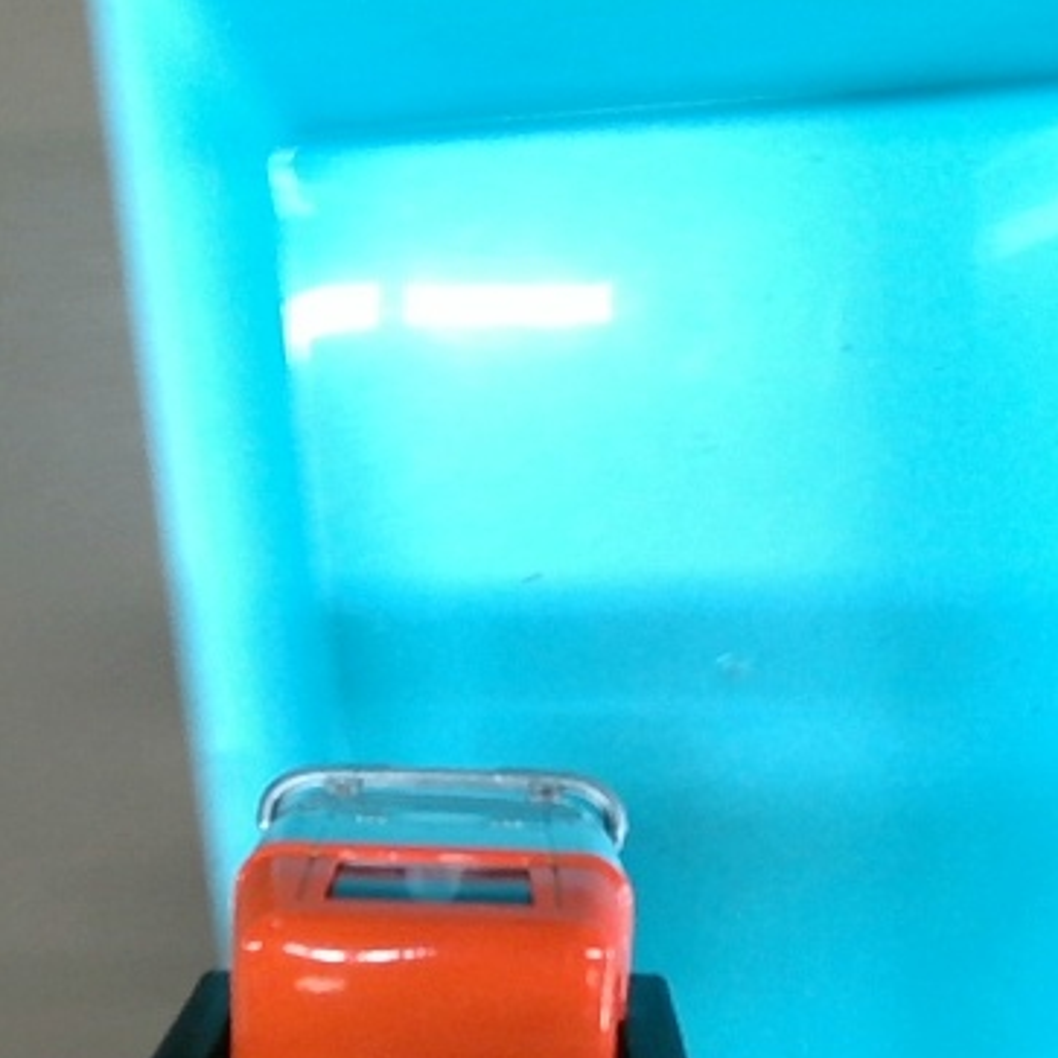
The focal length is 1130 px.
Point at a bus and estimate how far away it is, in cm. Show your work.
Pixel: (432, 916)
Opposite edges: (231, 1044), (616, 1044)
Size in pixels = 616 - 231 = 385 px
Physical size ≈ 4.4 cm
Depth = focal length · physical size / size in pixels = 1130 · 4.4 / 385 = 12.9 cm
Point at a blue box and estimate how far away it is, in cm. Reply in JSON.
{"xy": [820, 383], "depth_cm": 30.3}
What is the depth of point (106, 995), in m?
0.320
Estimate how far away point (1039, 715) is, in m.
0.318
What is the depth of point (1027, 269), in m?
0.300
